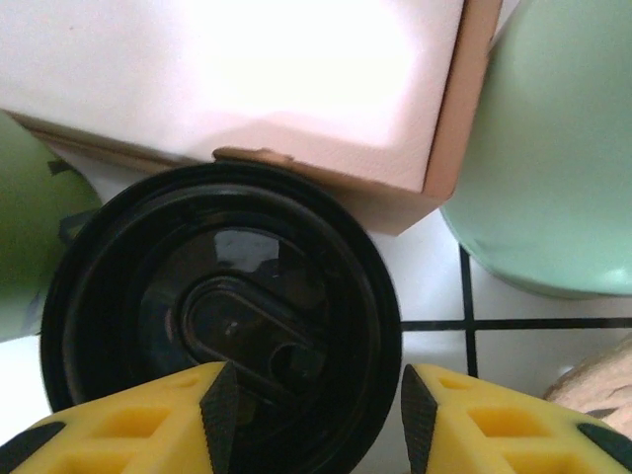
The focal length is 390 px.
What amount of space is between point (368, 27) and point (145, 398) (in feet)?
0.424

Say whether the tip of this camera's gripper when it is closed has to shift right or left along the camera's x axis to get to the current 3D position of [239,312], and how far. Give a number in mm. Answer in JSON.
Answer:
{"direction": "left", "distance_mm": 23}

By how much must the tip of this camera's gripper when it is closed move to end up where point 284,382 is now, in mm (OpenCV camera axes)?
(-10, 6, 16)

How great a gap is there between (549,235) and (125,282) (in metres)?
0.119

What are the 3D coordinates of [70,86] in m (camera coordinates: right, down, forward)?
(-0.081, -0.051, 0.128)

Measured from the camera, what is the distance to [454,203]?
14.5cm

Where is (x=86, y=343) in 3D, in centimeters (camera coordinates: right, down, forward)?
(-6.0, 2.7, 10.2)

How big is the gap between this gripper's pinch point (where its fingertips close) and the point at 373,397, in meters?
0.015

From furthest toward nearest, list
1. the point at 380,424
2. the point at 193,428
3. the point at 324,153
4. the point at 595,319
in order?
1. the point at 595,319
2. the point at 324,153
3. the point at 380,424
4. the point at 193,428

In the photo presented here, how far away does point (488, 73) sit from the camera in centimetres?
11.1

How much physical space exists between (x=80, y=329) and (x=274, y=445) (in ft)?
0.194

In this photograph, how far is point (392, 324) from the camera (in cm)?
9.6

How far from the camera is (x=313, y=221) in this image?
97 mm

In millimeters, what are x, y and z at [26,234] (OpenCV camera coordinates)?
(-71, -1, 95)

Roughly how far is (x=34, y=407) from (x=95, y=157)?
0.306ft

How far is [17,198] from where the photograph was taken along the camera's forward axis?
92mm

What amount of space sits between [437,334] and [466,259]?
0.031m

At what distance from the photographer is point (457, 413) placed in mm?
67

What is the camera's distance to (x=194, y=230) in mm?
111

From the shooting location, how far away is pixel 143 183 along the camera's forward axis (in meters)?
0.100

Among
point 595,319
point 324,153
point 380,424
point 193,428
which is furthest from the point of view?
point 595,319

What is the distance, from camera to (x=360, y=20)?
0.438ft

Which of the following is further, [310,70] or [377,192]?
[310,70]

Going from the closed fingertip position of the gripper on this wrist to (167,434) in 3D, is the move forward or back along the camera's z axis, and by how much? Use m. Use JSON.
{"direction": "back", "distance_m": 0.032}

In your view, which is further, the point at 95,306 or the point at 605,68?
the point at 95,306
